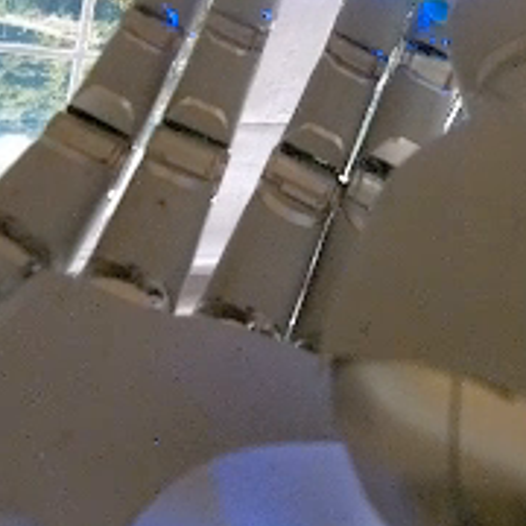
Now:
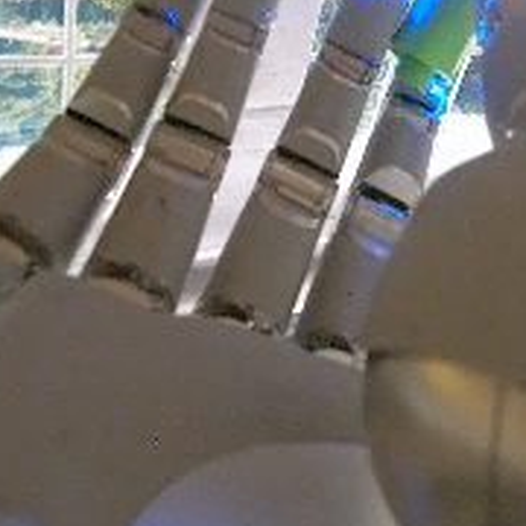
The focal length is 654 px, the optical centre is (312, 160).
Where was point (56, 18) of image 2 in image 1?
[73, 13]
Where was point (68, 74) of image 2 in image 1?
[77, 68]
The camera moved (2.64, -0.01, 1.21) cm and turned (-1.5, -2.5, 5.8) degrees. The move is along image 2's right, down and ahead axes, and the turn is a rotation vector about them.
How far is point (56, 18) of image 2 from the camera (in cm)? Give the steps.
Match in image 1: (73, 13)
Lens distortion: small, but non-square pixels can throw off triangulation
Depth ≈ 58.8 cm
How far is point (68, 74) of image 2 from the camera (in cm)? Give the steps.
Match in image 1: (77, 68)
Lens distortion: small, but non-square pixels can throw off triangulation
Depth ≈ 62.5 cm
